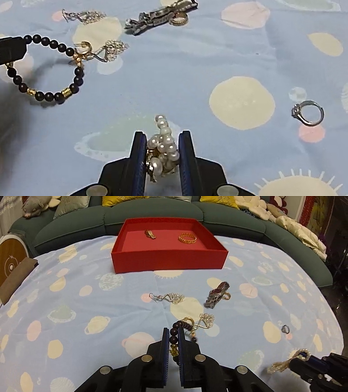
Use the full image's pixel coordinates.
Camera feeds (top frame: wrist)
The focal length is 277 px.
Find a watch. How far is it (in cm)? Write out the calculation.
Pixel: (161, 17)
Opposite edges: (126, 33), (197, 3)
Span in pixels = sqrt((197 - 126)^2 + (33 - 3)^2) = 77 px
Physical span: about 7.9 cm
Depth = focal length * physical span / span in pixels = 277 * 7.9 / 77 = 28.4 cm
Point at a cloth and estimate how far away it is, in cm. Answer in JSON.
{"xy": [296, 23], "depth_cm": 24.5}
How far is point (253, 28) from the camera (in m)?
0.248
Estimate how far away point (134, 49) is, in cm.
25.3
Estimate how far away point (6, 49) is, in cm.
18.5
